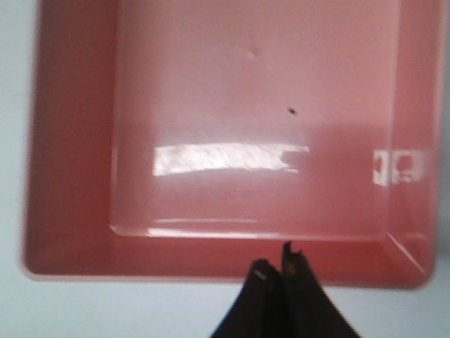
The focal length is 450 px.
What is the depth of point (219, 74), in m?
0.360
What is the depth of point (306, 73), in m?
0.355
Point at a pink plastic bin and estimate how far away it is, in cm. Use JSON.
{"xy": [232, 108], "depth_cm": 35.8}
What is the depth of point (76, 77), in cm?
29.3
